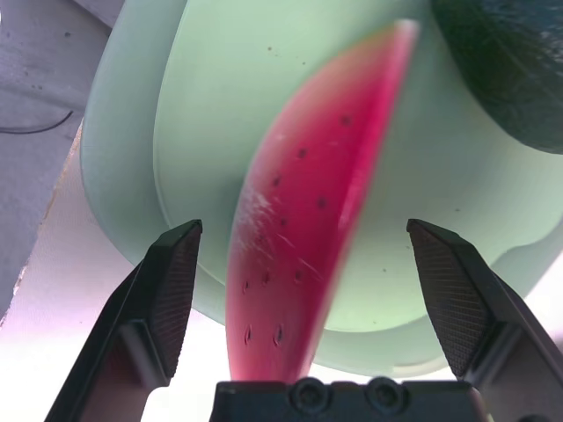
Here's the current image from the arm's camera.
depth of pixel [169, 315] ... 9 cm
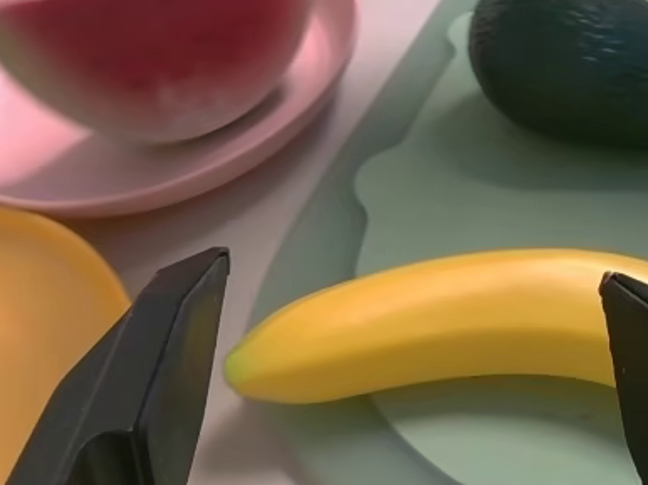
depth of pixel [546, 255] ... 18 cm
